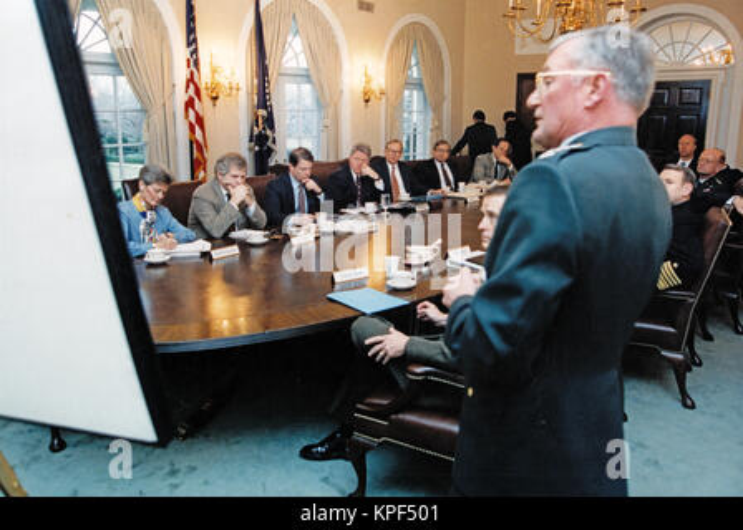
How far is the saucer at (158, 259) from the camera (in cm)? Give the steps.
Edges: (143, 258), (169, 259)
Actual size ≈ 13.0 cm
Size in the image = √((169 - 143)² + (259 - 258)²) = 26 px
Focal length ≈ 600 px
Depth = focal length × actual size / size in the image = 600 × 13.0 / 26 = 300.0 cm
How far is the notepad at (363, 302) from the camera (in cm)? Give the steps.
Edges: (327, 295), (409, 303)
Actual size ≈ 33.0 cm
Size in the image = √((409 - 327)² + (303 - 295)²) = 82 px
Depth = focal length × actual size / size in the image = 600 × 33.0 / 82 = 241.5 cm
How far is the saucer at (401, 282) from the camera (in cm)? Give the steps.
Edges: (386, 280), (417, 280)
Actual size ≈ 13.2 cm
Size in the image = 417 - 386 = 31 px
Depth = focal length × actual size / size in the image = 600 × 13.2 / 31 = 255.5 cm
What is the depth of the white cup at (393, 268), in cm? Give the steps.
Edges: (390, 255), (390, 277)
Actual size ≈ 10.3 cm
Size in the image = 277 - 255 = 22 px
Depth = focal length × actual size / size in the image = 600 × 10.3 / 22 = 280.9 cm
